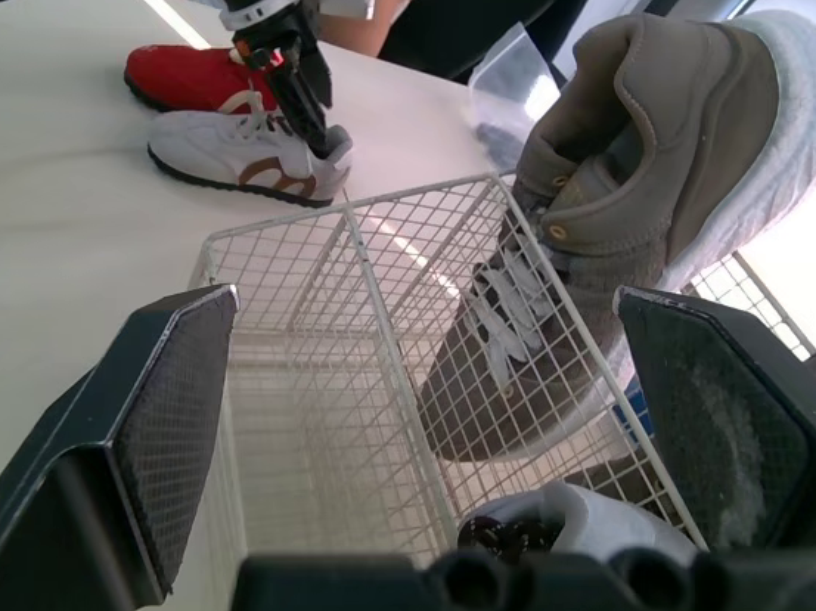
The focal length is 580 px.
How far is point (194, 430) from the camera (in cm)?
7.9
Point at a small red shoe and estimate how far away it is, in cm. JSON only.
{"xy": [173, 78], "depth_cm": 47.5}
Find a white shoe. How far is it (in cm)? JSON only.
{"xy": [251, 152], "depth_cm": 44.5}
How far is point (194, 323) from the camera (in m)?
0.08
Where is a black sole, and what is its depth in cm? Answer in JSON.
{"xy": [163, 167], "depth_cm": 44.6}
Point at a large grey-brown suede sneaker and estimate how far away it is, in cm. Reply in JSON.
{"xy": [691, 132], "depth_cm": 21.5}
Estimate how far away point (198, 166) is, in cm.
43.8
